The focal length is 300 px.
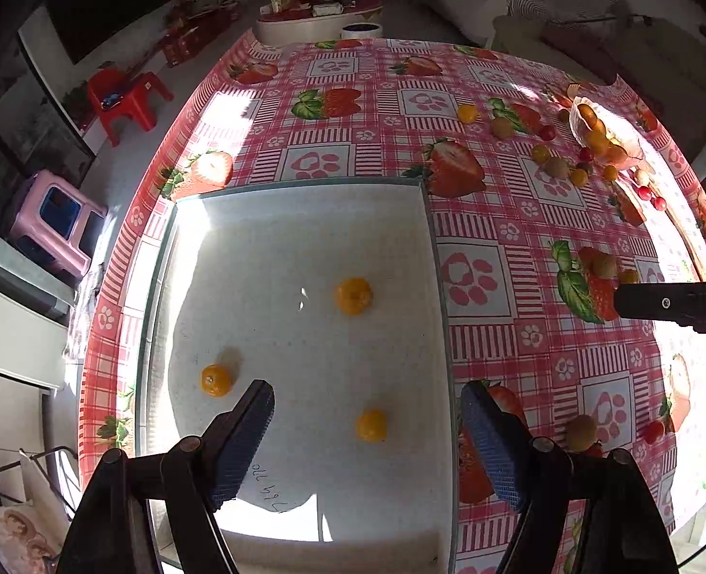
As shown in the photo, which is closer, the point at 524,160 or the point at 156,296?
the point at 156,296

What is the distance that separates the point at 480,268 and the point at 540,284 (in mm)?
56

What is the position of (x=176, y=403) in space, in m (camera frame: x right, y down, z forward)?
(-0.133, 0.085, 0.182)

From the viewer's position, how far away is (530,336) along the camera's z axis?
0.635 feet

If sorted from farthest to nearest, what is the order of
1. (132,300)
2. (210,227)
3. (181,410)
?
(210,227)
(132,300)
(181,410)

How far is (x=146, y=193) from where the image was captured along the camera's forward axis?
0.717 feet

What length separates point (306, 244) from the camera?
229 millimetres

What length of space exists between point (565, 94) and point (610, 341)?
457mm

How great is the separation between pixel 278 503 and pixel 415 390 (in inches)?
4.77

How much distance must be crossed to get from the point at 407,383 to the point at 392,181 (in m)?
0.147

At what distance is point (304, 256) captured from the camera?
8.86 inches

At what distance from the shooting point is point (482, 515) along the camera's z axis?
0.145 meters

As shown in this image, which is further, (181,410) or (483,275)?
(483,275)

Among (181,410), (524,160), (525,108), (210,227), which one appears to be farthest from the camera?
(525,108)

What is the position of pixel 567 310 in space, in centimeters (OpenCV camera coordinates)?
(17.7, 1.7, 19.9)

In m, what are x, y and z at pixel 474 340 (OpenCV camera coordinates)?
(0.086, 0.037, 0.196)

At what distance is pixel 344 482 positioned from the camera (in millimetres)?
159

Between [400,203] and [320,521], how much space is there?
242mm

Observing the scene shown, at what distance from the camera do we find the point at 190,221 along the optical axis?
23.3 centimetres

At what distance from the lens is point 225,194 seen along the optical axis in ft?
0.725

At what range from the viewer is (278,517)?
149mm

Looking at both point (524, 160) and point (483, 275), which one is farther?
point (524, 160)

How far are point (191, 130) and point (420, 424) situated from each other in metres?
0.371
